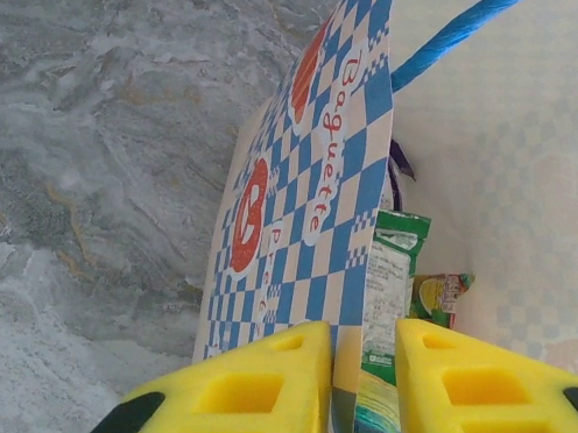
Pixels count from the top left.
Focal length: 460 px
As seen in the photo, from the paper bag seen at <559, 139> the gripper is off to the left.
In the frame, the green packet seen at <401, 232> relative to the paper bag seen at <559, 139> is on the left.
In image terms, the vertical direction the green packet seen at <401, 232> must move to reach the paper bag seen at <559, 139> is up.
